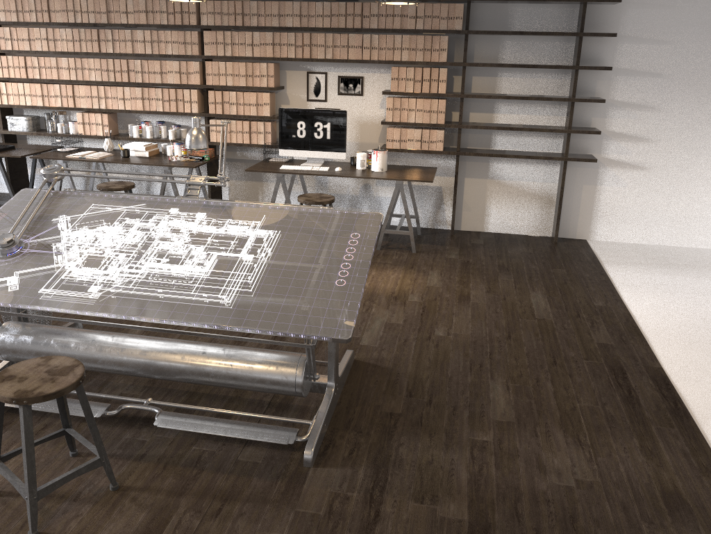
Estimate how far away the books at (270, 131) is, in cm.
606.9
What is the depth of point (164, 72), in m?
6.050
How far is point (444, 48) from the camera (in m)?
5.516
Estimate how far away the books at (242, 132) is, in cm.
611.8
